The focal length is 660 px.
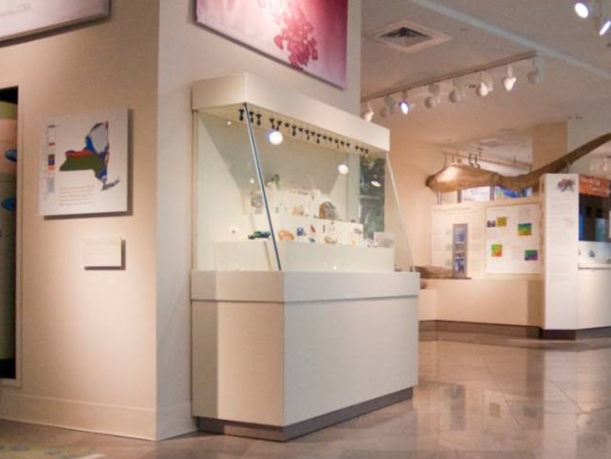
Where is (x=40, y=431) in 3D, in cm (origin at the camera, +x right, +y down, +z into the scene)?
(-157, 129, 463)

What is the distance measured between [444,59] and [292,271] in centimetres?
477

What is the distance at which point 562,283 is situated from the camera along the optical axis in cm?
979

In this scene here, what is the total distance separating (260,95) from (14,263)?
7.05ft

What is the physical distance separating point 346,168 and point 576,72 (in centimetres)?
437

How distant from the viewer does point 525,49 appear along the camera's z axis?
7432 millimetres

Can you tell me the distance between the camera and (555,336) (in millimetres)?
9792

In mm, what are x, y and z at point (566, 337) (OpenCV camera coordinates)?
(4149, 1701, 9774)

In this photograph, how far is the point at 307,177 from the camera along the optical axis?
501cm

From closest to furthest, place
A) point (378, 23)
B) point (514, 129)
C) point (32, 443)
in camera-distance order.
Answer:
point (32, 443), point (378, 23), point (514, 129)

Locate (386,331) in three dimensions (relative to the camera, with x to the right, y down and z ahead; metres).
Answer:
(0.64, 0.77, 4.92)

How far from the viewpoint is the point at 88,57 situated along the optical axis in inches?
185

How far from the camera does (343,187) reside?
528cm

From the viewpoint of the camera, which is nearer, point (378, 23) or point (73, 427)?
point (73, 427)

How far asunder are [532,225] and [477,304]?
170 cm

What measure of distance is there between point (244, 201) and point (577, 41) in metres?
4.57

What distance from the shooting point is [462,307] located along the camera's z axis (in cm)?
1123

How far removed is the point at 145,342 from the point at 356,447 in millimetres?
1417

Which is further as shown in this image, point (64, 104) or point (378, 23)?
point (378, 23)

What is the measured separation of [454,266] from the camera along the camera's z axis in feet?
37.9

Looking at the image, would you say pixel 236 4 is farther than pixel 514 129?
No

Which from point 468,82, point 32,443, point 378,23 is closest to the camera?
point 32,443

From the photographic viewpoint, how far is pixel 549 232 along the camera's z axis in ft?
32.6
